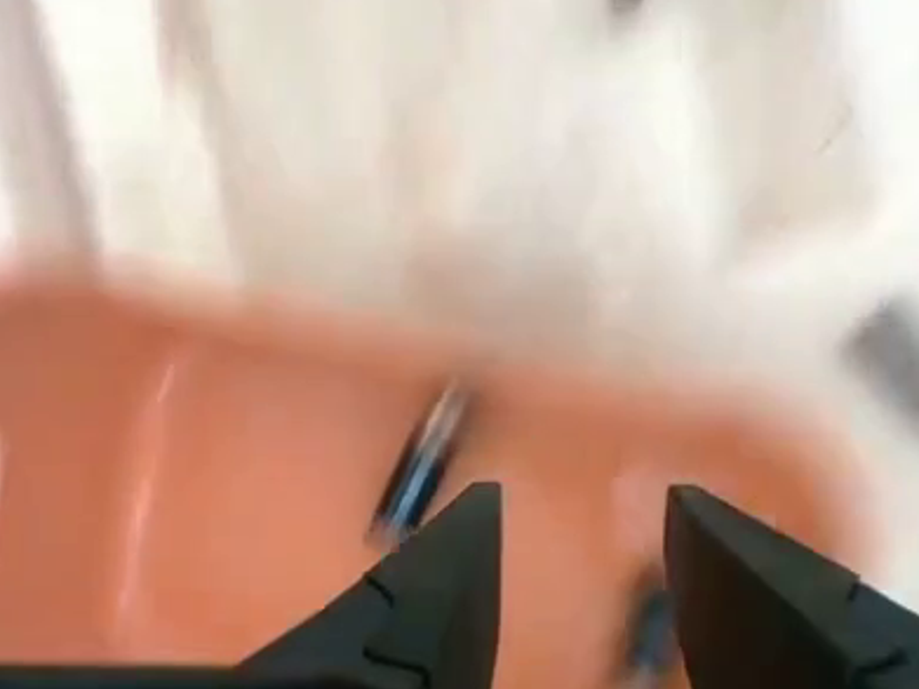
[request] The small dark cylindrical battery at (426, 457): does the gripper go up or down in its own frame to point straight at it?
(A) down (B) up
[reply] A
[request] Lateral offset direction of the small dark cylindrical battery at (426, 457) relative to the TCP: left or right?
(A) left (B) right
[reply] A
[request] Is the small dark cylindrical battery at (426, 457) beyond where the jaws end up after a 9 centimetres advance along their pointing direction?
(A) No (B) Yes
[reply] B
